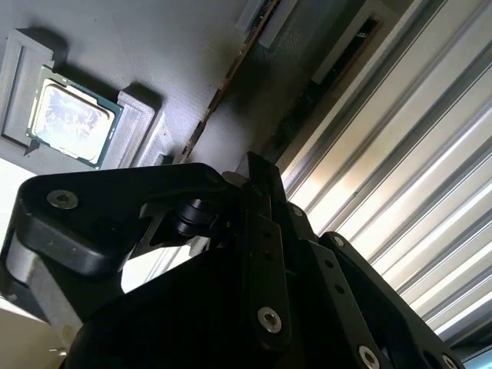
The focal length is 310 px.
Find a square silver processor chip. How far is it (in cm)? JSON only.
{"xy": [71, 122], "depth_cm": 14.0}
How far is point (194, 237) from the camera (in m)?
0.109
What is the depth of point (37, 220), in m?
0.065
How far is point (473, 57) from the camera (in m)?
0.145
